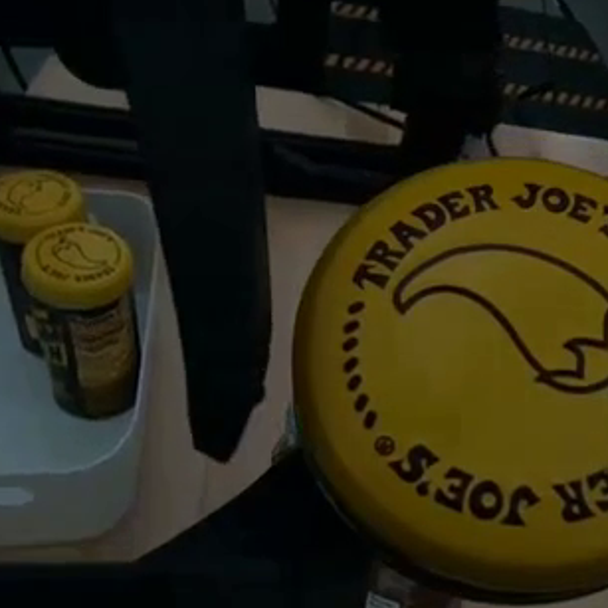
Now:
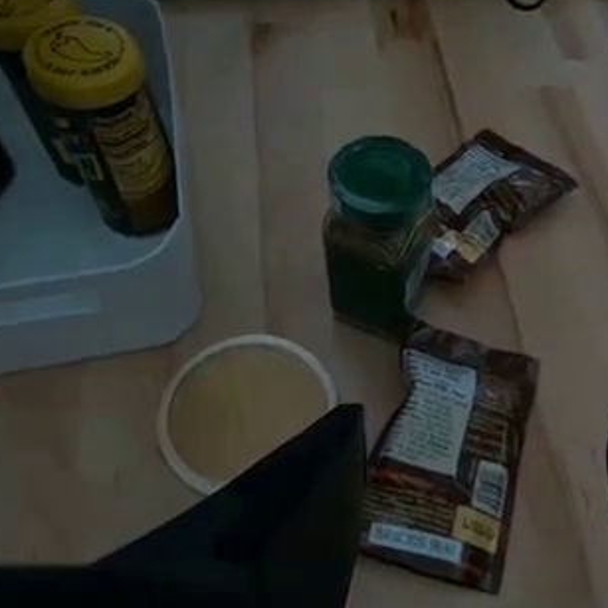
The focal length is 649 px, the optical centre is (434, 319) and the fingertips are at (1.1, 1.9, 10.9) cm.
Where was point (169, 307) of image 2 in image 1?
[103, 502]
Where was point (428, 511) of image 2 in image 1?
out of view
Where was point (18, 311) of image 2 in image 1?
out of view
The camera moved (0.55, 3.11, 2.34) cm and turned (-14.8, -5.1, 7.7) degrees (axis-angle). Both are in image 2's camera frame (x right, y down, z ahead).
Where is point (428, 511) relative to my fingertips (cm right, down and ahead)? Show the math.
Match in image 1: out of view, so can't triangulate
Depth ≈ 29.5 cm
Right of the camera = (x − centre x) × depth / focal length = (428 − 434) × 29.5 / 649 = -0.3 cm
Down from the camera = (y − centre y) × depth / focal length = (511 − 319) × 29.5 / 649 = 8.7 cm
Offset = (right, down, depth) − fingertips = (-0.3, 8.7, 29.5) − (1.1, 1.9, 10.9) = (-1.4, 6.8, 18.6) cm
Would the fingertips close on that exact spot? no
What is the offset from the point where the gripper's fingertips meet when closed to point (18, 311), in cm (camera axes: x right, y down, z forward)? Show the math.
Match in image 1: out of view, so can't triangulate
Depth ≈ 28.2 cm
Right of the camera ≈ -18.3 cm
Down from the camera ≈ -0.4 cm
Offset = (right, down, depth) − fingertips = (-18.3, -0.4, 28.2) − (1.1, 1.9, 10.9) = (-19.4, -2.3, 17.3) cm
Would the fingertips close on that exact spot? no
